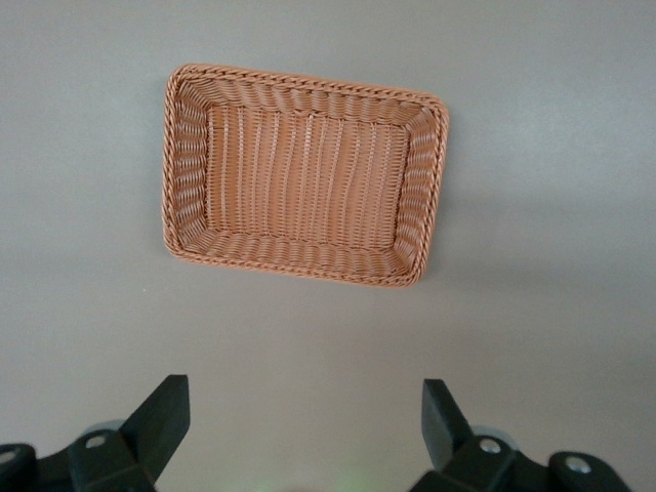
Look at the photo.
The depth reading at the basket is 548 millimetres.
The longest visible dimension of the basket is 342 millimetres.
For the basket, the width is 240 millimetres.
